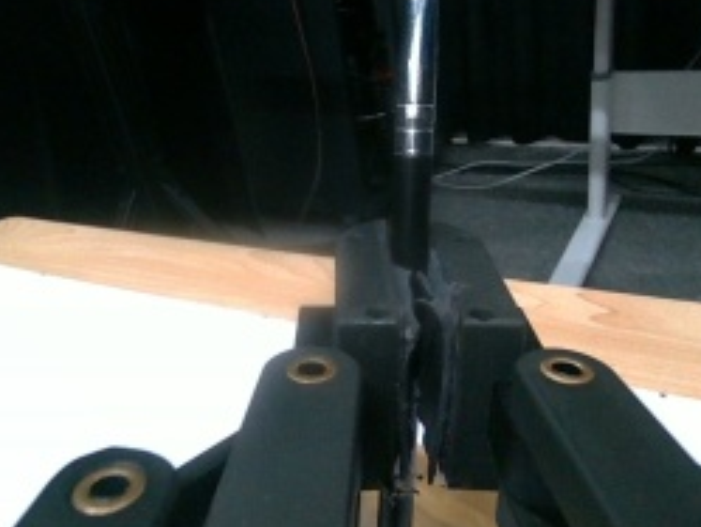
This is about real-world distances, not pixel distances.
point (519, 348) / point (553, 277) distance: 141.8 centimeters.
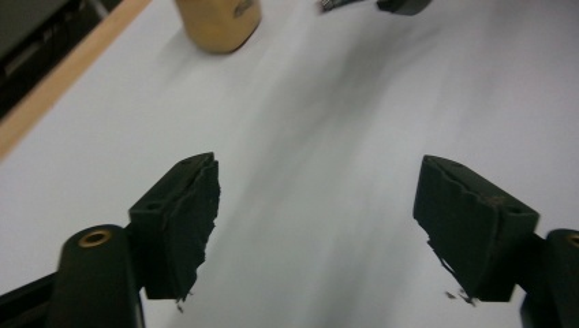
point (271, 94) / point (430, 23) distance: 15.7 centimeters.
